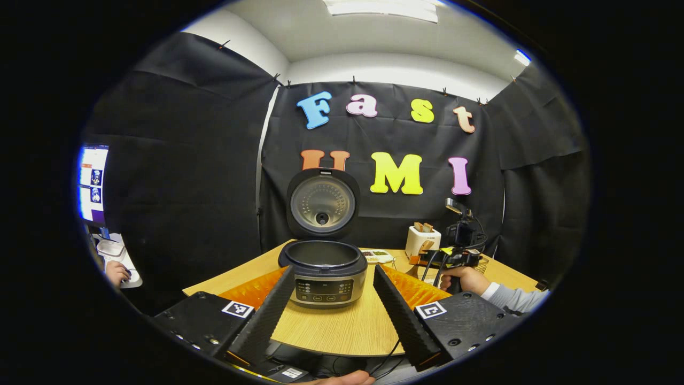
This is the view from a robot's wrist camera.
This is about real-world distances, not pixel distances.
Pixel (280, 137) and pixel (380, 238) sit about 1039 millimetres from each other.
From the viewpoint of this photo, pixel (279, 224) is 1114 millimetres away.
Pixel (344, 187) lies at roughly 498 millimetres from the camera.
The range from the camera to pixel (419, 135) is 1052 millimetres.
